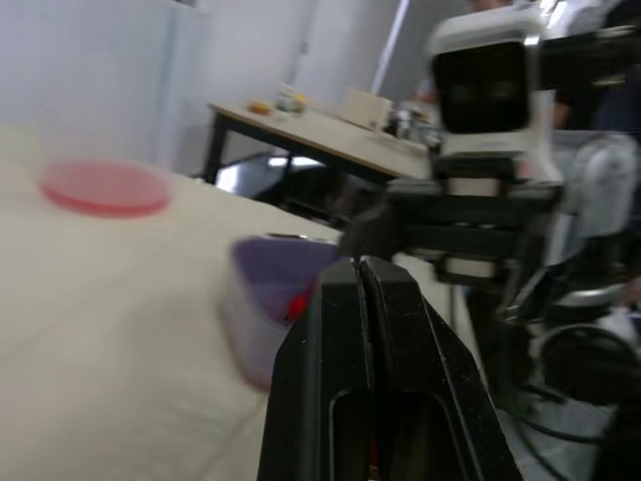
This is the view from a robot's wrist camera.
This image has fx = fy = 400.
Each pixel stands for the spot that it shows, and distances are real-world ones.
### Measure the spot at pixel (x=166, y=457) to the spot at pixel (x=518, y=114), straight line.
27.5 centimetres

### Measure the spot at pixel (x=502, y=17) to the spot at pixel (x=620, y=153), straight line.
17.0 centimetres

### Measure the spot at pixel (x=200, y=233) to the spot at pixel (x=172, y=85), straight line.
19.0 centimetres

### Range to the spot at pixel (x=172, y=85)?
48.3 centimetres

